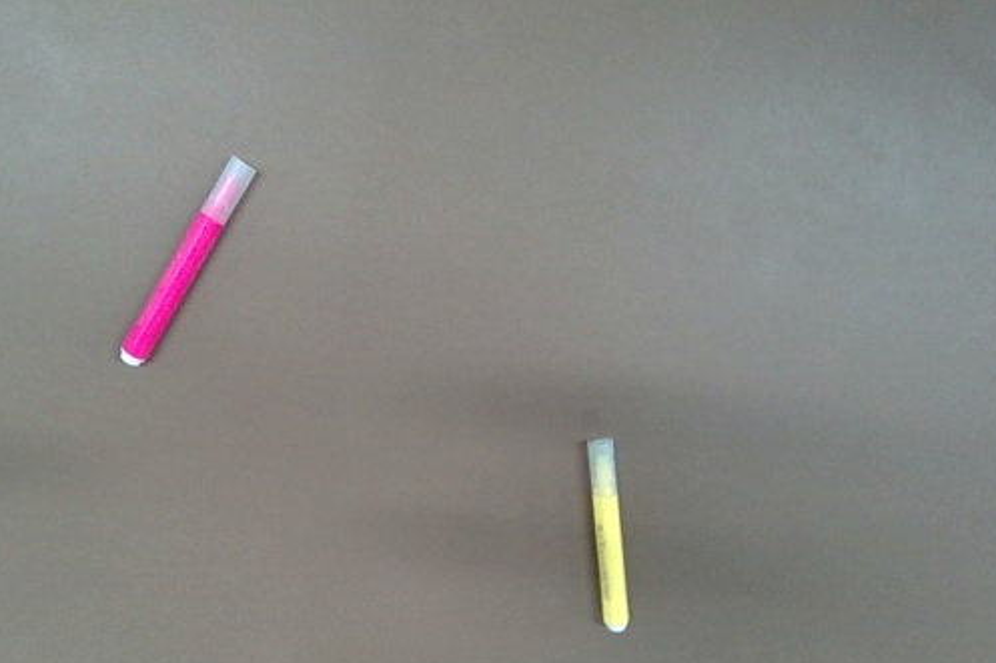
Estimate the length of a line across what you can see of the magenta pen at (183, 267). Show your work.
Actual size ~ 13.2 cm
Endpoints: (127, 363), (245, 163)
Apparent size = sqrt((245 - 127)**2 + (363 - 163)**2) = 232 px
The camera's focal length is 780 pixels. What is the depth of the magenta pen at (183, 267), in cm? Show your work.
Depth = focal length * actual size / apparent size = 780 * 13.2 / 232 = 44.4 cm
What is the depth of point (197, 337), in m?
0.458
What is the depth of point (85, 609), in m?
0.501
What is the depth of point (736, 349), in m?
0.473
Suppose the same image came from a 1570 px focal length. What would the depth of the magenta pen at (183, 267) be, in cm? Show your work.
Depth = focal length * actual size / apparent size = 1570 * 13.2 / 232 = 89.3 cm
